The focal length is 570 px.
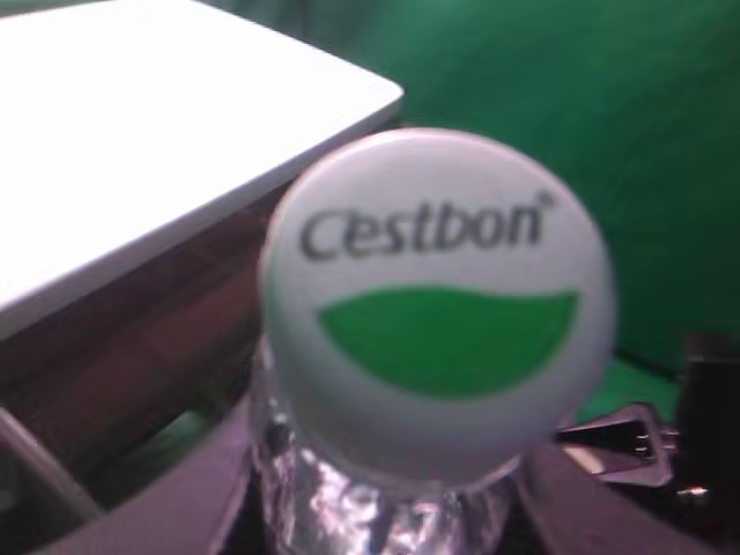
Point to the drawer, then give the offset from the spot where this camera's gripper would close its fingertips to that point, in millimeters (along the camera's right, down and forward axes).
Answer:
(138, 360), offset (-132, 25, 199)

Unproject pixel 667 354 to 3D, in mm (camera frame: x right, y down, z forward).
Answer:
(324, 105, 626)

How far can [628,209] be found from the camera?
1.823 feet

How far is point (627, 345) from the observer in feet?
2.121

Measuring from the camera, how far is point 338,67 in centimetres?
40.8

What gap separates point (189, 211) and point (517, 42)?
402 millimetres

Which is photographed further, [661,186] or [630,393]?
[630,393]

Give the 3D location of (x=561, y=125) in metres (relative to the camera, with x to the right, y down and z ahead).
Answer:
(0.183, -0.127, 0.548)

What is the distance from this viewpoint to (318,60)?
411mm

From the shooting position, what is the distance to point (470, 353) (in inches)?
2.27

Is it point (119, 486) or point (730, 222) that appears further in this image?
point (730, 222)

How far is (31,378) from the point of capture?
0.265 meters

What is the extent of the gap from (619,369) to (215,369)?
1.530 ft

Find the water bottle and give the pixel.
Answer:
(434, 301)

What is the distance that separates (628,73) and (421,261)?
0.509 m

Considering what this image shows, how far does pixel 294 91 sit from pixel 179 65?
2.93 inches

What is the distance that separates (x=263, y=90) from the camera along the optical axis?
0.356 m

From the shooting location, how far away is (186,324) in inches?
13.33

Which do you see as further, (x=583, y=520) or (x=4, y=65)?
(x=4, y=65)
